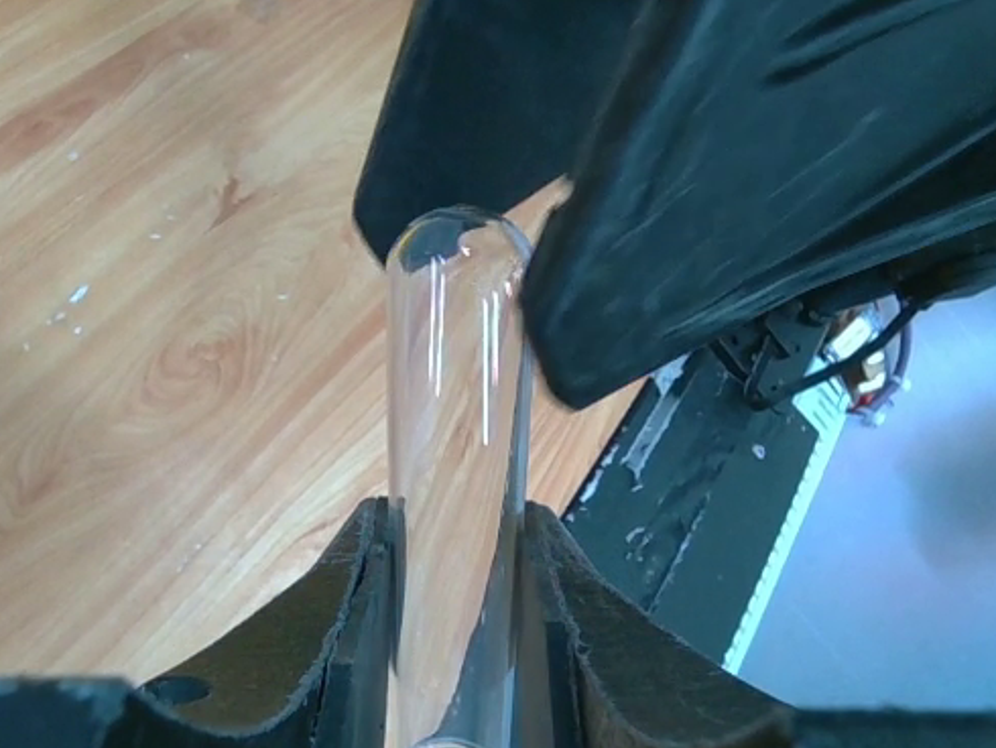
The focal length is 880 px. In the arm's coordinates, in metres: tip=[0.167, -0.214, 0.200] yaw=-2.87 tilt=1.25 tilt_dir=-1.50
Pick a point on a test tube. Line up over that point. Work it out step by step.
Test tube: at (458, 257)
Where the gripper would land: (172, 606)
Error right in the image ~ -0.023 m (as if seen from straight overhead; perspective puts the point's pixel right of the landing spot)
Error up in the image ~ 0.027 m
Image right, in the arm's axes = (cos(yaw), sin(yaw)) = (cos(-2.87), sin(-2.87)) = (-0.963, -0.268)
Image up, in the arm's axes = (-sin(yaw), cos(yaw)) = (0.268, -0.963)
Move = error right * image right + error up * image up = -0.023 * (-0.963, -0.268) + 0.027 * (0.268, -0.963) = (0.029, -0.020) m
New position = tip + move = (0.167, -0.214) + (0.029, -0.020) = (0.196, -0.234) m
Distance to move = sqrt(0.029**2 + (-0.020)**2) = 0.035 m
Lined up before the move (within 0.02 m)? 0.035 >= 0.02, so no
